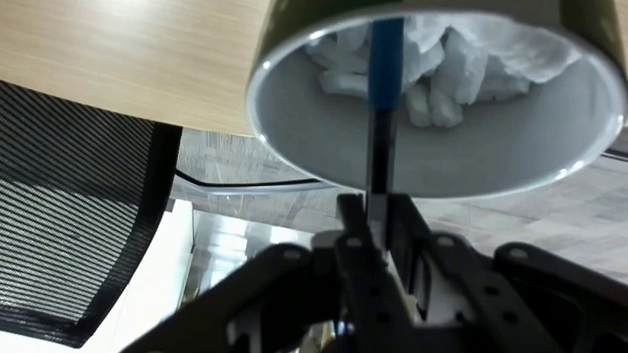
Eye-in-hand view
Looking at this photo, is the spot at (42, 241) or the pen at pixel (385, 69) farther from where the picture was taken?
Farther: the spot at (42, 241)
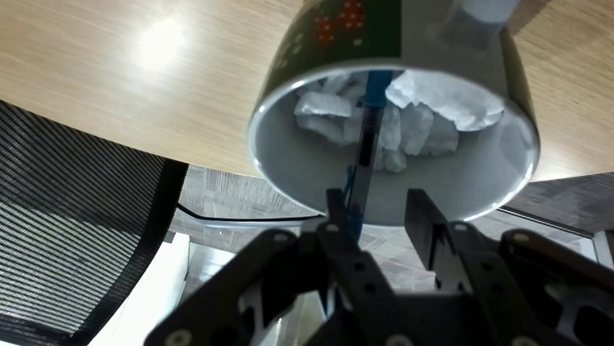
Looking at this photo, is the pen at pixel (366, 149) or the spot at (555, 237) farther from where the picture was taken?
Farther: the spot at (555, 237)
